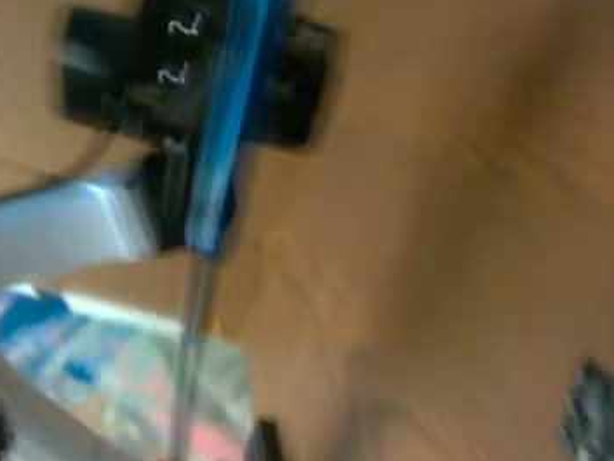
[request] Of the surface at (6, 181) and the surface at (322, 46), which is a longer way from the camera?
(a) the surface at (322, 46) (b) the surface at (6, 181)
[reply] b
[request] Is the surface at (576, 11) farther from the camera than the surface at (280, 307), or is it the other way around?
(a) the surface at (280, 307) (b) the surface at (576, 11)
[reply] a
[request] Say which is more distant from the camera: the surface at (381, 214) or the surface at (560, 152).
(a) the surface at (560, 152) (b) the surface at (381, 214)
[reply] b
[request] Using depth, how far is the surface at (322, 46) from the surface at (560, 152)?
(a) 29 cm (b) 17 cm (c) 50 cm
[reply] b
[request] How far from the camera would you say the surface at (301, 261) is?
(a) 44 cm (b) 261 cm (c) 80 cm (d) 145 cm
[reply] c
